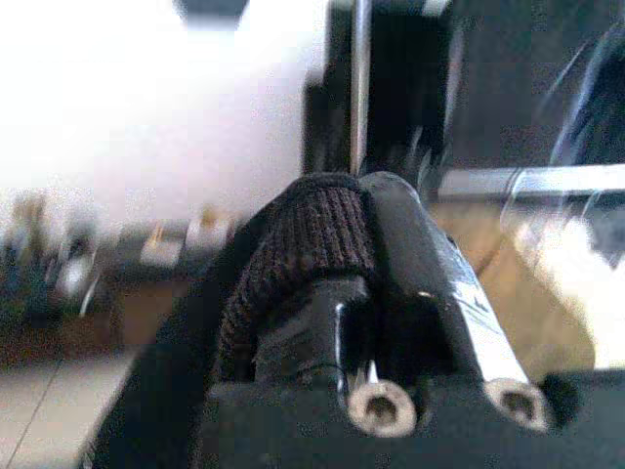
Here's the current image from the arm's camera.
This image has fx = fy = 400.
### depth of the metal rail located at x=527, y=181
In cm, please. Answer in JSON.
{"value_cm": 84.6}

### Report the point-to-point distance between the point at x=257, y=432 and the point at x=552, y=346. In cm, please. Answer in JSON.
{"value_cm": 68.7}

